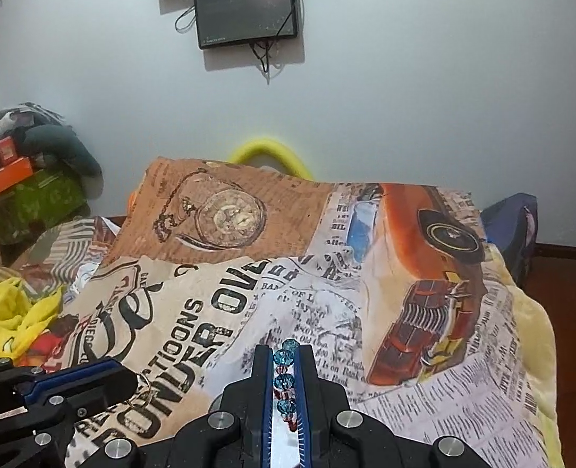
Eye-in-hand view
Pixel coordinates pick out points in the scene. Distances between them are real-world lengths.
**What distance separates the spot at column 104, row 456 from the spot at column 536, row 326?**
52 centimetres

**For this photo, is the spot at column 234, row 408 or the spot at column 200, row 322 closer to the camera?**
the spot at column 234, row 408

**please estimate depth for the spot at column 45, row 240**
97 centimetres

**What's the depth to the spot at column 5, row 158?**
104 centimetres

**Determine whether the spot at column 536, row 326 or the spot at column 414, row 133 is closer to the camera.**
the spot at column 536, row 326

